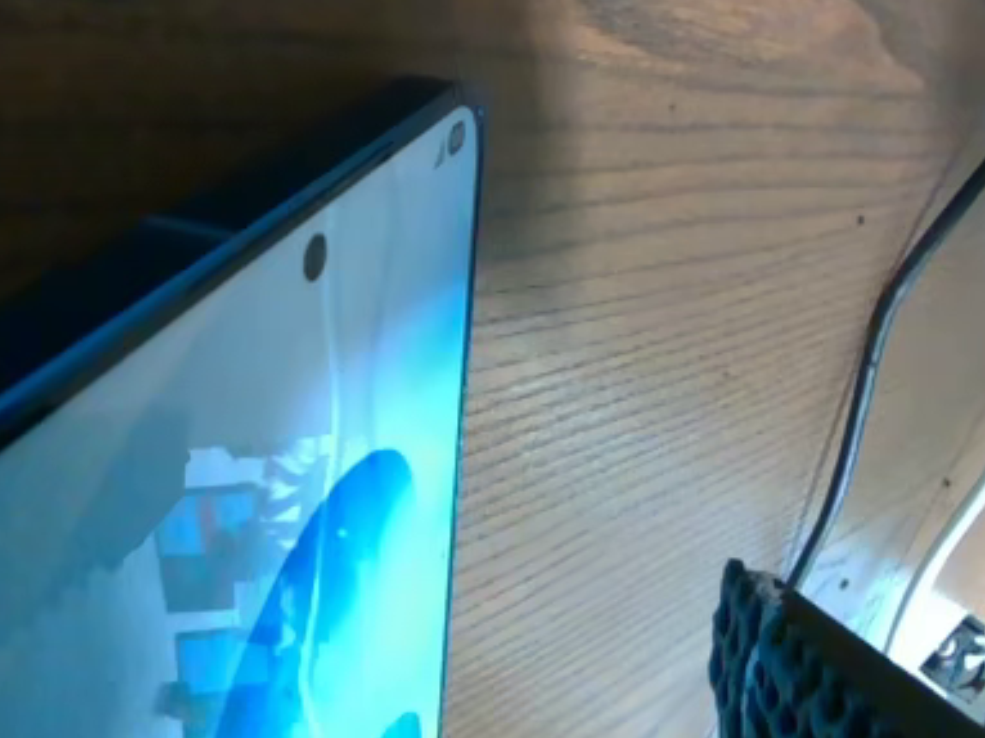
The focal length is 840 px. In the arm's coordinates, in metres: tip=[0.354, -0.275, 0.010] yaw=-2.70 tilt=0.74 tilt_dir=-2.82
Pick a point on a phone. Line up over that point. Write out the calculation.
Phone: pixel (78, 567)
Going straight down, the gripper lands at: (386, 559)
Error right in the picture ≈ -0.034 m
Error up in the picture ≈ 0.028 m
Picture right, in the arm's axes = (cos(yaw), sin(yaw)) = (cos(-2.70), sin(-2.70)) = (-0.904, -0.427)
Picture up, in the arm's axes = (-sin(yaw), cos(yaw)) = (0.427, -0.904)
Move = error right * picture right + error up * picture up = -0.034 * (-0.904, -0.427) + 0.028 * (0.427, -0.904) = (0.043, -0.011) m
New position = tip + move = (0.354, -0.275) + (0.043, -0.011) = (0.397, -0.286) m
Distance to move = sqrt(0.043^2 + (-0.011)^2) = 0.044 m
Lined up before the move (within 0.02 m)? 0.044 >= 0.02, so no
